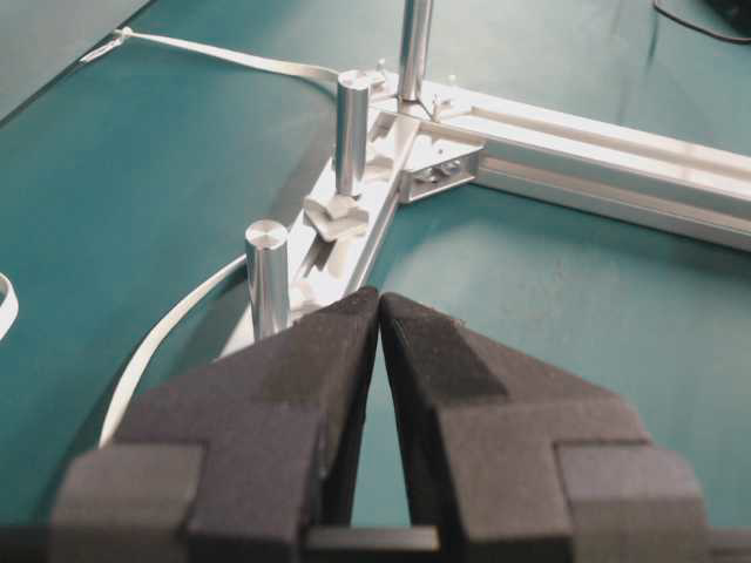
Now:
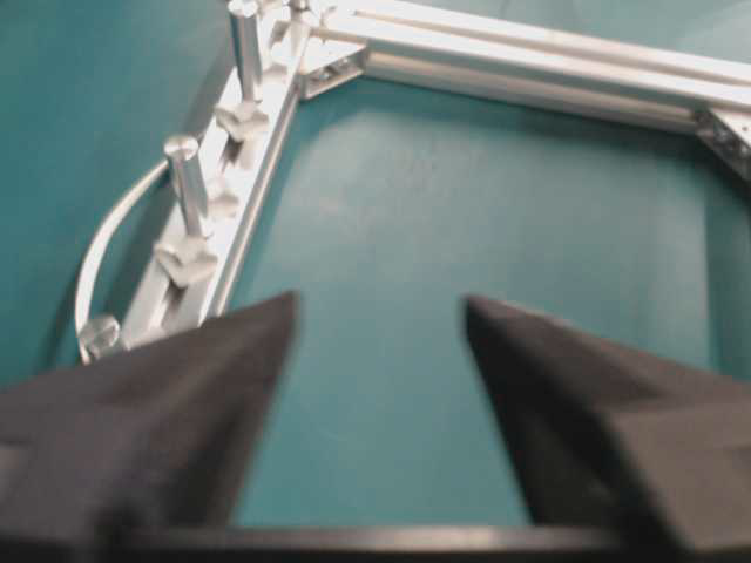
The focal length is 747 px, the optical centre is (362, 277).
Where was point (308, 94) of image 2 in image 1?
[409, 197]
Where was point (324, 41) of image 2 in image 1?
[434, 139]
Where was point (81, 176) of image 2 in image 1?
[136, 269]
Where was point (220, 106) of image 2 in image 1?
[310, 197]
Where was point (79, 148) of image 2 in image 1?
[138, 237]
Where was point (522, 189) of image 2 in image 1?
[670, 329]
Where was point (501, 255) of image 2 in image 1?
[648, 410]
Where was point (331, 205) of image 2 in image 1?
hidden
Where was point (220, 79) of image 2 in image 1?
[309, 173]
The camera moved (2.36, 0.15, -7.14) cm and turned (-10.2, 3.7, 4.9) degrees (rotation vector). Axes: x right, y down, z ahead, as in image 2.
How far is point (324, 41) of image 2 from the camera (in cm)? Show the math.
Match in image 1: (434, 139)
Lens distortion: small
Corrected for the turn = (434, 139) rotated by (10.2, -3.7, -4.9) degrees = (369, -8)
Parallax in y = -8 - 41 = -49 px
Pixels from centre = -8 - 277 = -285 px
Depth = (focal length · move down - pixels from centre · move ahead) / parallax = (747 · 0.15 - (-285) · (-7.14)) / (-49) = (112.05 - 2034.9) / (-49) = -1922.85 / (-49) = 39.2 cm
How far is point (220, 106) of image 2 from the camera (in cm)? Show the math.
Match in image 1: (310, 197)
Lens distortion: small
Corrected for the turn = (310, 197) rotated by (10.2, -3.7, -4.9) degrees = (246, 65)
Parallax in y = 65 - 106 = -41 px
Pixels from centre = 65 - 277 = -212 px
Depth = (focal length · move down - pixels from centre · move ahead) / parallax = (747 · 0.15 - (-212) · (-7.14)) / (-41) = (112.05 - 1513.68) / (-41) = -1401.63 / (-41) = 34.2 cm
